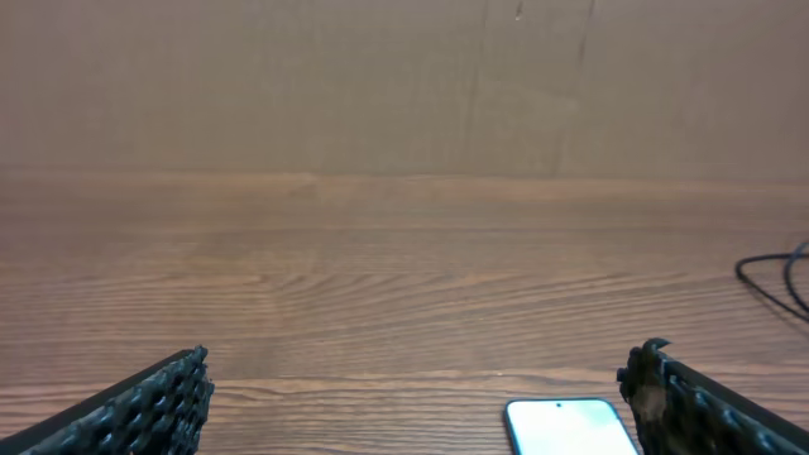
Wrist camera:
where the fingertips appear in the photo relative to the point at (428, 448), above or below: above
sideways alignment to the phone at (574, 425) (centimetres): right: 11
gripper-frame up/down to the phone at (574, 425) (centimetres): down: 16
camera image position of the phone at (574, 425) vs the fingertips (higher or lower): lower
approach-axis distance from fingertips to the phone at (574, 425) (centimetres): 11
